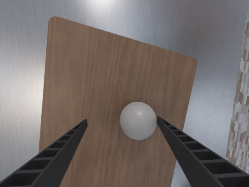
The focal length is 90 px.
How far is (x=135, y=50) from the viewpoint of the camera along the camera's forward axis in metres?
0.161

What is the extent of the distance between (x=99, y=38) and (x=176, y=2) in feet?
0.521

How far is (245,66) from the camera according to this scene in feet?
3.778

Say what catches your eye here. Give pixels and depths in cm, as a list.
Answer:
- ball (138,120): 11.9 cm

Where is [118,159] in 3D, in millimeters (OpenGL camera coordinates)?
(-12, -127, -179)

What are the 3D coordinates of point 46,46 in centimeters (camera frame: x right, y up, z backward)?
(-10.9, 6.5, -12.9)

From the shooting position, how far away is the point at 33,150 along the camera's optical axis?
141 mm

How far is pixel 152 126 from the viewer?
0.406 ft

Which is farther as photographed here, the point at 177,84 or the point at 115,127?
the point at 177,84

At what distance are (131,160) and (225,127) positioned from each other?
0.269 metres

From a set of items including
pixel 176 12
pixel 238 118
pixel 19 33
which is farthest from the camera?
pixel 238 118

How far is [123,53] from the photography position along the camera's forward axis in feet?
0.514

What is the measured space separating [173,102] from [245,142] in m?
2.167

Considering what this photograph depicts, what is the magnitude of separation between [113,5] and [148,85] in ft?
0.458

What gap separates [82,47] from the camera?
0.459 feet

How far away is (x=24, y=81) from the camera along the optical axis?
0.418 feet

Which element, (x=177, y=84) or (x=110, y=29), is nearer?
(x=110, y=29)

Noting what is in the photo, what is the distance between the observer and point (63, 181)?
15.8 cm
